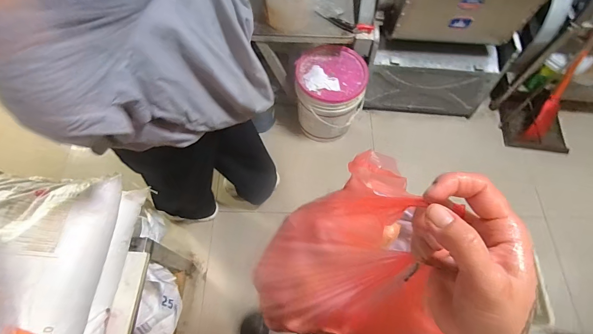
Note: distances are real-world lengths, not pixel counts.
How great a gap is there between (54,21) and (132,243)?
2.309ft

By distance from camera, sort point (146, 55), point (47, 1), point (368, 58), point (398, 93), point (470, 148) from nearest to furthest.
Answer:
point (47, 1) < point (146, 55) < point (368, 58) < point (398, 93) < point (470, 148)

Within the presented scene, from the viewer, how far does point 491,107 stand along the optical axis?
6.237 ft

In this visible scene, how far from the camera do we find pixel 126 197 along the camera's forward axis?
0.874 meters

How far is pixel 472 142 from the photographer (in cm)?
201.9

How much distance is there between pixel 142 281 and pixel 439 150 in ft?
6.208

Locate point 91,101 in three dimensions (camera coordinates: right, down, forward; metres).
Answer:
(-0.304, -0.098, 0.470)

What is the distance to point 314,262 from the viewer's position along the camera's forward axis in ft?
1.520

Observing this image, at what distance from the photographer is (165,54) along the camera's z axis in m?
0.566

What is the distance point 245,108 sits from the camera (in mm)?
737

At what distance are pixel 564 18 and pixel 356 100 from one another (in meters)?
0.921

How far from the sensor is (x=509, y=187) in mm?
1841

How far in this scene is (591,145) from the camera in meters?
1.805

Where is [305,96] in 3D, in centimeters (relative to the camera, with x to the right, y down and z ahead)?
(4.1, -32.1, 143.7)

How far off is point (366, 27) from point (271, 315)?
1379mm

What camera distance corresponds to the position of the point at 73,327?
0.687 meters

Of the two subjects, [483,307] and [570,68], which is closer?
[483,307]

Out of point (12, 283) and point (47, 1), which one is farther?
point (12, 283)

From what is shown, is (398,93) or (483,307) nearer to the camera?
(483,307)

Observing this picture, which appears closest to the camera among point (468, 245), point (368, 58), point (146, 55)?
point (468, 245)

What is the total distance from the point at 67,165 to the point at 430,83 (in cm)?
205.9

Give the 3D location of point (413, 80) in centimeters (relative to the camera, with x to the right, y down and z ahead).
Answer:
(63.1, -46.3, 169.9)

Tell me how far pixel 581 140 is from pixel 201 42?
2.228m
